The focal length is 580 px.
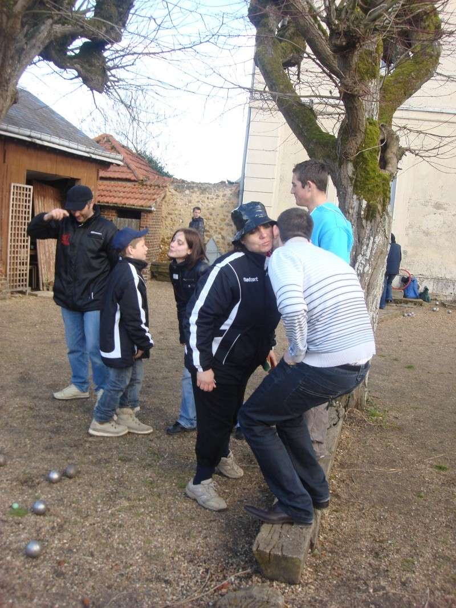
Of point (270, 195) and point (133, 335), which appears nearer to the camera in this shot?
point (133, 335)

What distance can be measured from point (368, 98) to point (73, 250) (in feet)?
9.48

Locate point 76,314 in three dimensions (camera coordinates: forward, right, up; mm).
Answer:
(5113, -1328, -95)

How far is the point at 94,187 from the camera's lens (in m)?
13.9

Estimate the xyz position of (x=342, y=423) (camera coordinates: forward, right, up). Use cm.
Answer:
(519, 102, -106)

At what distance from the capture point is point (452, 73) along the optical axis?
51.3ft

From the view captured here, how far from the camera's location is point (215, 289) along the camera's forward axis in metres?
3.26

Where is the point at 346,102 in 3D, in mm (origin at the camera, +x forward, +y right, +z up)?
(4941, 1003, 1707)

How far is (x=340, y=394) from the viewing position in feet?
9.81

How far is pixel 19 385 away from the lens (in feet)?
19.1

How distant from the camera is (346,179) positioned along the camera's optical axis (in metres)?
5.32

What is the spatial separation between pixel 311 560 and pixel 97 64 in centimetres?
891

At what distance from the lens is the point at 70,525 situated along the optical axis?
3.29m

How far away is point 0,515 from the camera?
3320 mm

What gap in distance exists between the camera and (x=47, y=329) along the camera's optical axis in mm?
8875

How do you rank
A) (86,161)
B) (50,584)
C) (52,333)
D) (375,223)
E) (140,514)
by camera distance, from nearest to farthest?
(50,584)
(140,514)
(375,223)
(52,333)
(86,161)

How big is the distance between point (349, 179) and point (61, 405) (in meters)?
3.32

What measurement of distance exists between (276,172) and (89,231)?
39.8ft

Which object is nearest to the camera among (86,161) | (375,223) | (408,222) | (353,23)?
(353,23)

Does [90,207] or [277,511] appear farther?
[90,207]

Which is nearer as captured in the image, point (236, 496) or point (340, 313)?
point (340, 313)

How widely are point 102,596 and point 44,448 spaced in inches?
70.9

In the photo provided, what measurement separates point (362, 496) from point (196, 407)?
4.45 feet
